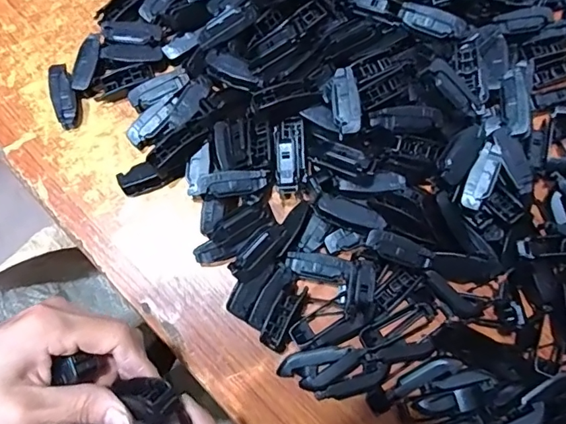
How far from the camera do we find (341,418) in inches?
13.67

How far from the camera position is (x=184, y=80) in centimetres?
37.7

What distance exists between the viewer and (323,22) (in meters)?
0.370

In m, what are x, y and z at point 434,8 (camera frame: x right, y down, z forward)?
(0.109, -0.148, 0.358)

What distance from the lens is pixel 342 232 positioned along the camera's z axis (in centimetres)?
35.8

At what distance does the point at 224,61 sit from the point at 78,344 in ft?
0.740

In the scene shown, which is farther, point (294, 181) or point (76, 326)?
point (294, 181)

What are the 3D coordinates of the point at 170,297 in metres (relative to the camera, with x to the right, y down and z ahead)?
(-0.085, 0.064, 0.360)

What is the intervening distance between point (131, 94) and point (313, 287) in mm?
203

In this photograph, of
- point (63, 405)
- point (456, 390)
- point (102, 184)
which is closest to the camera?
point (63, 405)

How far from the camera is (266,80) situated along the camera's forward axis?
352mm

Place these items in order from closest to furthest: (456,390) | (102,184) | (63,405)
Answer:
(63,405) → (456,390) → (102,184)

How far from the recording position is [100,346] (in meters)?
0.243

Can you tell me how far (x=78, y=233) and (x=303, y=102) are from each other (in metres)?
0.194

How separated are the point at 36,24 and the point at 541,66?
0.410 meters

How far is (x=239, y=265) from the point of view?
1.115 feet

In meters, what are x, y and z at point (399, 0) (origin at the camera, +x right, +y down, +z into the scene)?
(0.085, -0.157, 0.363)

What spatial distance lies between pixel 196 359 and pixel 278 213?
0.403 ft

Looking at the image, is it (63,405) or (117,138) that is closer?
(63,405)

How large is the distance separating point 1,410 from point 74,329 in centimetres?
4.6

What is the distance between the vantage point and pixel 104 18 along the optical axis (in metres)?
0.386

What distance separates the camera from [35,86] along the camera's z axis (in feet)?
1.259
